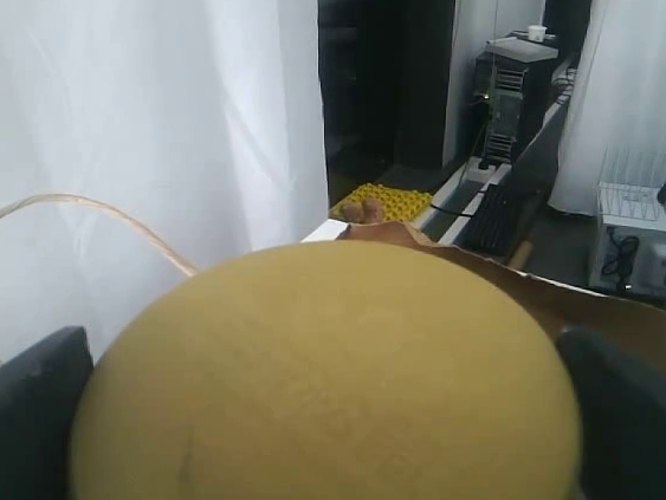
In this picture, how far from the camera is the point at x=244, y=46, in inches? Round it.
26 inches.

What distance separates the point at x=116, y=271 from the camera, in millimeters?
584 millimeters.

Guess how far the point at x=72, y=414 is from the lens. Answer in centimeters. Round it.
11 centimeters.

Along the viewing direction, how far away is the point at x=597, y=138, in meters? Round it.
1.96 meters.

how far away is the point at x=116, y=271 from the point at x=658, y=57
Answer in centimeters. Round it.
180 centimeters.

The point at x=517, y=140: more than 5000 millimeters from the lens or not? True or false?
False.

